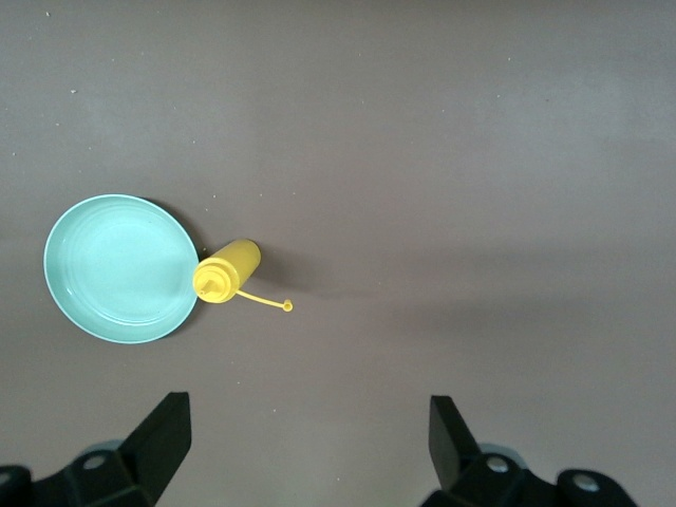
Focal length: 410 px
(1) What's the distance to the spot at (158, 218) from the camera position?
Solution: Looks like 20.7 in.
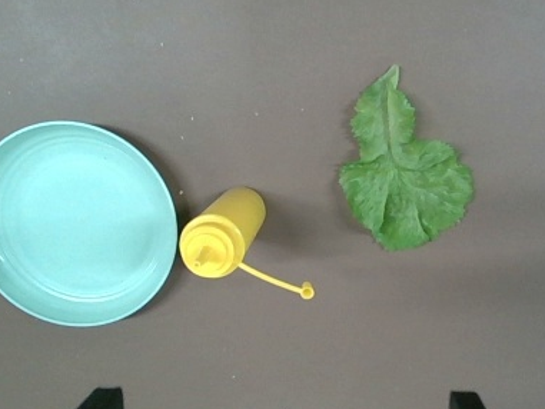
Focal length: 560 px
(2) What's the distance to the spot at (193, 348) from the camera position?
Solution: Looks like 22.8 in.
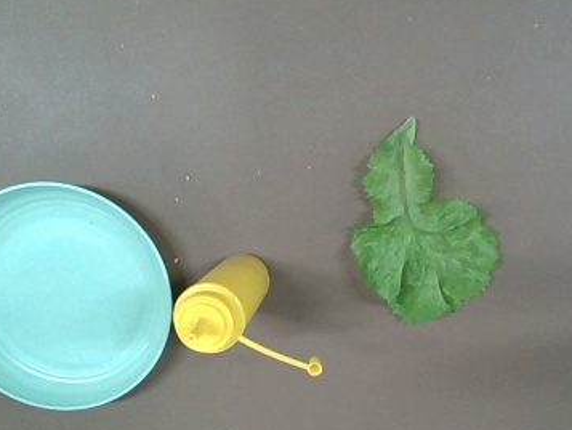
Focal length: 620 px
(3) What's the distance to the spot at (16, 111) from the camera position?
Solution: Looks like 21.7 in.
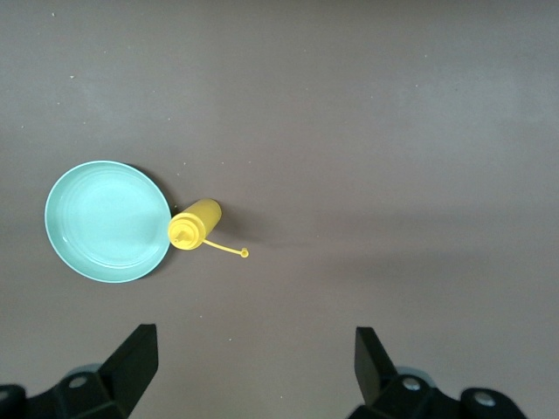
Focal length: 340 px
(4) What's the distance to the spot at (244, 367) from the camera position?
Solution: Looks like 24.2 in.
